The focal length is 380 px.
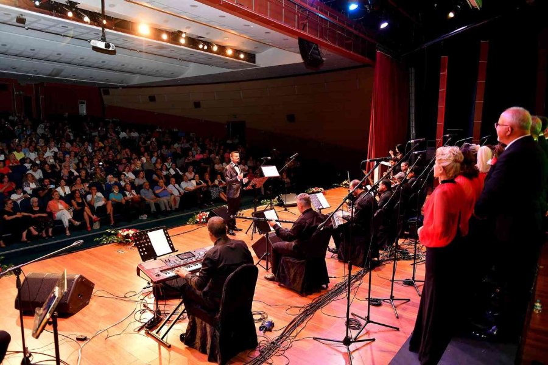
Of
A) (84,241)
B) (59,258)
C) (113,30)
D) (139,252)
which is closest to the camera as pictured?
(139,252)

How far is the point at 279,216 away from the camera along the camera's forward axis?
8023 mm

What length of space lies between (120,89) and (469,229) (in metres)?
18.2

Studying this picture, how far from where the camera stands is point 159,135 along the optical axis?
1492 cm

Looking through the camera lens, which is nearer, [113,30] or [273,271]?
[273,271]

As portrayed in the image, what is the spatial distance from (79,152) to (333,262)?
842 centimetres

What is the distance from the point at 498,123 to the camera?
2684 mm

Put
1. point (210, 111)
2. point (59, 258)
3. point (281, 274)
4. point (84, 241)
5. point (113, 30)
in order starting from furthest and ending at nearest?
point (210, 111)
point (113, 30)
point (84, 241)
point (59, 258)
point (281, 274)

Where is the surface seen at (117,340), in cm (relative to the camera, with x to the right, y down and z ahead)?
(-140, 142, 338)

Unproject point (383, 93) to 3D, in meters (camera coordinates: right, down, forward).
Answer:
(2.80, -2.27, 9.61)

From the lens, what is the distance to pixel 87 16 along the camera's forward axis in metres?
7.62

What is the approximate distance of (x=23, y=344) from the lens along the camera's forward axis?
2.55 meters

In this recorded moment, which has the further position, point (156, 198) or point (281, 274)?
point (156, 198)

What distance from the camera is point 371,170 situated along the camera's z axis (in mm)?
3668

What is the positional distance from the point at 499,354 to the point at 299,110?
11559 mm

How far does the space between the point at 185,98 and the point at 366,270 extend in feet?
44.0

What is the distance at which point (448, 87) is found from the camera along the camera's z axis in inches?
368

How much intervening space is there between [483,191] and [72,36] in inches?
402

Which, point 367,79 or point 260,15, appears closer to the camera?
point 260,15

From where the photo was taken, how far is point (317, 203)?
5.77 m

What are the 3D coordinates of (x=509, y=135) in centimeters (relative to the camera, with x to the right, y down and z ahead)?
(162, -32, 260)

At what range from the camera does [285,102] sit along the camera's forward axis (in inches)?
546

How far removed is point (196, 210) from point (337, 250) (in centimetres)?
473
